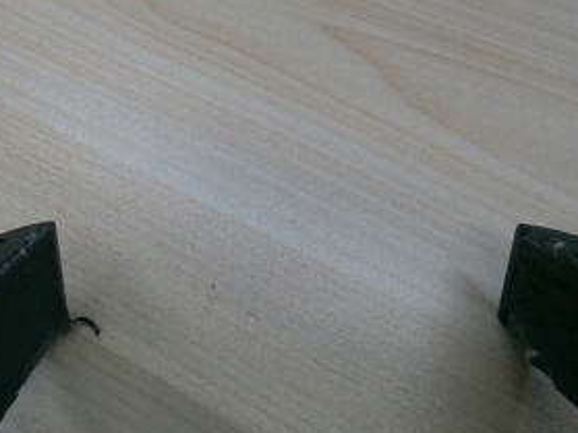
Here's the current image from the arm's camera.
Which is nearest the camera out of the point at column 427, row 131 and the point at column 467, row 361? the point at column 467, row 361
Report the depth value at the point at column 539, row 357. approx. 89 millimeters
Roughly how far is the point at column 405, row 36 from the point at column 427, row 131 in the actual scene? approx. 36 millimeters
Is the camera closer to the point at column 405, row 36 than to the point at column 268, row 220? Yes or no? no
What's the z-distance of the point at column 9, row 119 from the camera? approx. 116 millimeters
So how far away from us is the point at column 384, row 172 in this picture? approx. 121 millimeters
